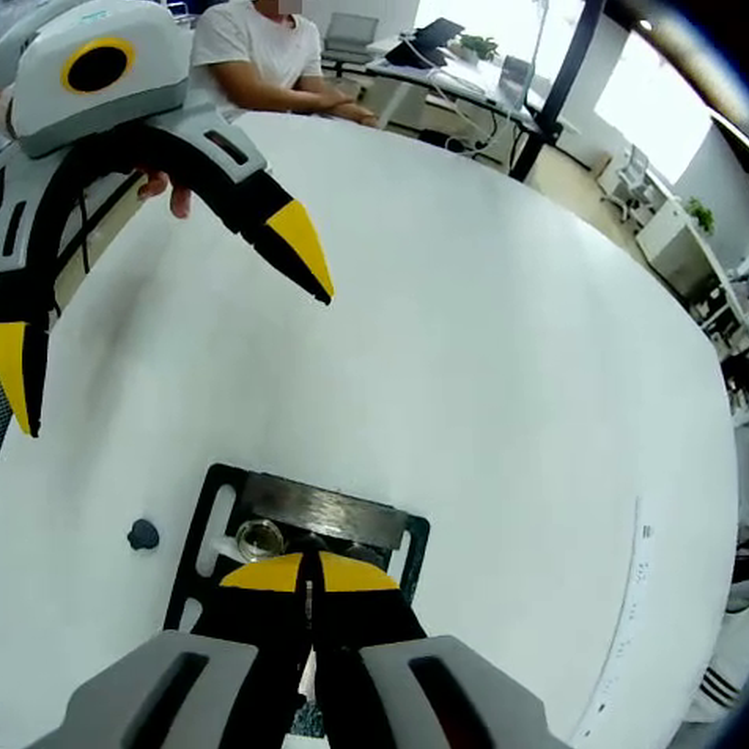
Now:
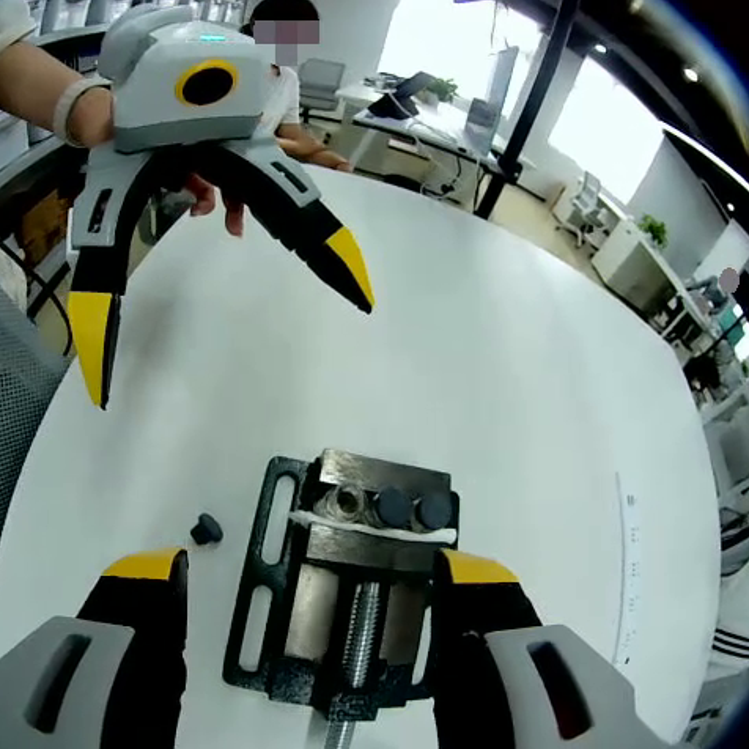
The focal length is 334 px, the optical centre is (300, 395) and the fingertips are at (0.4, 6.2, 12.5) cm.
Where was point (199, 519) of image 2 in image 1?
[133, 525]
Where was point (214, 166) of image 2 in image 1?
[140, 147]
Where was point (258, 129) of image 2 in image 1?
[190, 97]
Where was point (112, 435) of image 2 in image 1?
[74, 436]
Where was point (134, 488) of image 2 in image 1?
[87, 487]
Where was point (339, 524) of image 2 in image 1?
[250, 559]
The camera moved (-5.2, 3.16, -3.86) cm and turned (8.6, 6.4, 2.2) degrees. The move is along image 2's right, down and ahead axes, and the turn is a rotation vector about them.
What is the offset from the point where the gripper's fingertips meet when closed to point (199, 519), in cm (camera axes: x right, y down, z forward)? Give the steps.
Same point in image 1: (133, 525)
Lens distortion: too large to triangulate
Estimated depth ≈ 18.1 cm
Right of the camera ≈ -5.9 cm
Down from the camera ≈ 7.3 cm
From the fingertips = (right, down, depth) - fingertips = (-5.9, 7.3, 18.1) - (0.4, 6.2, 12.5) = (-6.3, 1.1, 5.6) cm
Between the fingers? no
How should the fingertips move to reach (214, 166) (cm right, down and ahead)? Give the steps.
Same point in image 1: (140, 147)
Lens distortion: too large to triangulate
Estimated depth ≈ 15.5 cm
Right of the camera ≈ -5.0 cm
Down from the camera ≈ -13.3 cm
From the fingertips = (right, down, depth) - fingertips = (-5.0, -13.3, 15.5) - (0.4, 6.2, 12.5) = (-5.4, -19.5, 3.0) cm
Between the fingers? no
